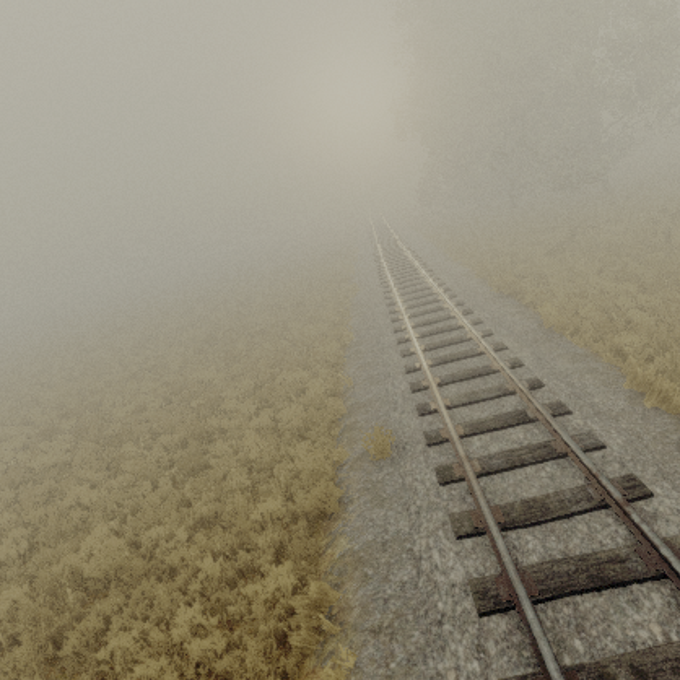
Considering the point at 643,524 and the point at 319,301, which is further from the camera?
the point at 319,301

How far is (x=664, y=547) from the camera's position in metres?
5.60

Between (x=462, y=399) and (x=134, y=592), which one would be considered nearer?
(x=134, y=592)

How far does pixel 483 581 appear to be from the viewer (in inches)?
239

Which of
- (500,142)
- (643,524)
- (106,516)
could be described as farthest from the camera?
(500,142)

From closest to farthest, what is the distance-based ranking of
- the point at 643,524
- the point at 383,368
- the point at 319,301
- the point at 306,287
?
the point at 643,524 < the point at 383,368 < the point at 319,301 < the point at 306,287

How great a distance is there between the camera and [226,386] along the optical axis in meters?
16.8

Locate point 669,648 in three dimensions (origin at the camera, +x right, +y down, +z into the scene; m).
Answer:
(2.88, 2.67, 4.81)

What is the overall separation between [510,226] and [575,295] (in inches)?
706

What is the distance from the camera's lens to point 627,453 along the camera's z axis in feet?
25.0

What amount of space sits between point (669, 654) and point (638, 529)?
1.55 meters

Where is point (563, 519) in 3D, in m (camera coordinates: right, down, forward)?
(2.79, 2.21, 6.71)

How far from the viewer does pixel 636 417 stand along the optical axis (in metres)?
8.66

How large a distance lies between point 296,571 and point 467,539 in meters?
2.53

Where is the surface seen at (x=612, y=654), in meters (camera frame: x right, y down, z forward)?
(2.45, 2.81, 4.96)

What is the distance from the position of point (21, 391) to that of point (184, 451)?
599 inches

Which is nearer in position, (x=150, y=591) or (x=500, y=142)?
(x=150, y=591)

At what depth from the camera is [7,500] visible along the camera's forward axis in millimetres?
13232

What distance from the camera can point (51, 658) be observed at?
26.0ft

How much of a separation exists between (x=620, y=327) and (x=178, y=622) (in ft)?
37.8

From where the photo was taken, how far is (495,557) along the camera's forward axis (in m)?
6.44
